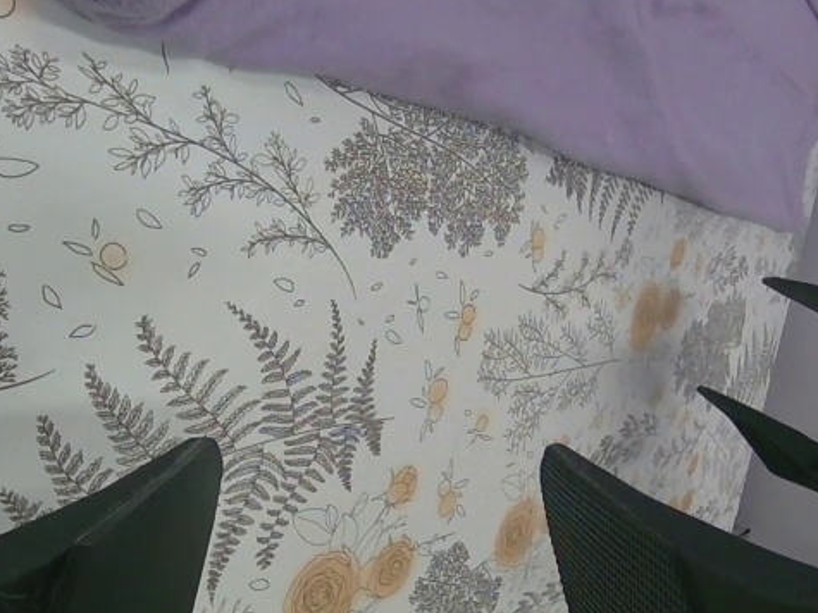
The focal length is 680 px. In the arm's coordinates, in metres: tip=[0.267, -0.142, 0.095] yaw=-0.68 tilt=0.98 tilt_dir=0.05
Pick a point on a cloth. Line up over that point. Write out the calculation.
Cloth: at (672, 74)
Where the gripper would land: (177, 383)
Gap right in the picture ≈ 0.317 m
Gap up in the picture ≈ 0.115 m
Picture right, in the arm's axes = (cos(yaw), sin(yaw)) = (cos(-0.68), sin(-0.68)) = (0.778, -0.629)
Picture up, in the arm's axes = (-sin(yaw), cos(yaw)) = (0.629, 0.778)
Move = gap right * picture right + gap up * picture up = 0.317 * (0.778, -0.629) + 0.115 * (0.629, 0.778) = (0.319, -0.110) m
Goal = tip + move = (0.267, -0.142) + (0.319, -0.110) = (0.586, -0.252) m
Distance to move = sqrt(0.319^2 + (-0.110)^2) = 0.337 m
Already lined up (within 0.02 m)? 0.337 >= 0.02, so no
